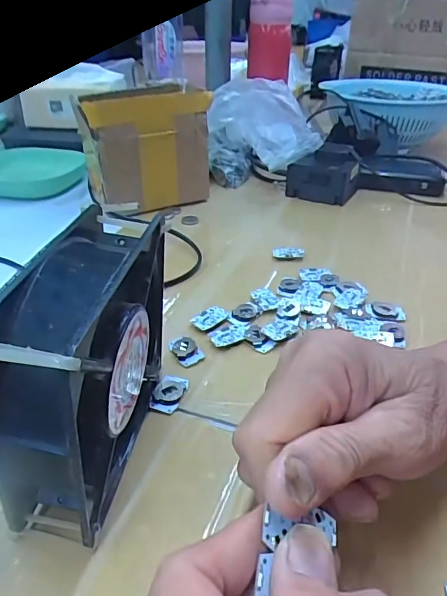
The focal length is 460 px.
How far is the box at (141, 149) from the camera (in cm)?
52.5
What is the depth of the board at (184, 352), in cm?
32.2
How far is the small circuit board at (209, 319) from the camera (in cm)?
34.9
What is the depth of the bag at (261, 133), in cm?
59.5
